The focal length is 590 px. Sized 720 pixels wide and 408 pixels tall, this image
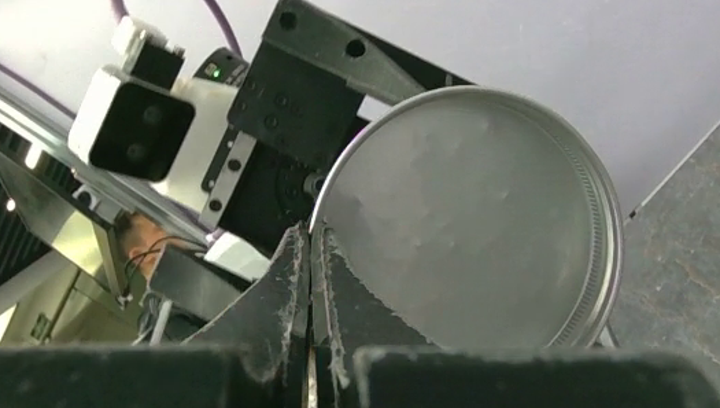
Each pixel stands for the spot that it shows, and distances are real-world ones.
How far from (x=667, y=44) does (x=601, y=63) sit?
7.0 centimetres

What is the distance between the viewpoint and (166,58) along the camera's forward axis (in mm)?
252

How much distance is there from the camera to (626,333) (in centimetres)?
56.0

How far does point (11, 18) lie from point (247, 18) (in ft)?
1.126

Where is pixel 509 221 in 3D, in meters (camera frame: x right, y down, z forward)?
(0.040, 0.005, 0.165)

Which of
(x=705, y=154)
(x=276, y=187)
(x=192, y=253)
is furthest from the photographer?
(x=705, y=154)

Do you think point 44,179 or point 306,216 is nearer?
point 306,216

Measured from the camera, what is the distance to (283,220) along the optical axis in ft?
0.901

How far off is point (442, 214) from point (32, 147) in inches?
31.95

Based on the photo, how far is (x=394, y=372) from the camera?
3.4 centimetres

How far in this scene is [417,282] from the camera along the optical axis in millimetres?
161

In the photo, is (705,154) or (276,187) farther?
(705,154)

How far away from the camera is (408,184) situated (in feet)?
0.520

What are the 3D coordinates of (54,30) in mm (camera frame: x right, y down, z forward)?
(-418, -236, 769)

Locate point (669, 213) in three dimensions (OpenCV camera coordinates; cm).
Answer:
(30.4, 0.9, 60.4)

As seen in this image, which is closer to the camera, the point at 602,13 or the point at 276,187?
the point at 276,187

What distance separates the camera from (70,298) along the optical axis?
4.532 meters

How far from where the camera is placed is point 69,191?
783mm

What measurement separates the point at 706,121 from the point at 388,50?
1.970 feet

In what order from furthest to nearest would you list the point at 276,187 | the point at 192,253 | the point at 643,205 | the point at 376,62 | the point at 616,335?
the point at 643,205, the point at 616,335, the point at 276,187, the point at 192,253, the point at 376,62

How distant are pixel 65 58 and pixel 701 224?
2.563 ft

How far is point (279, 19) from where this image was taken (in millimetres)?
235

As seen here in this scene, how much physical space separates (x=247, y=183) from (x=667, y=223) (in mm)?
484
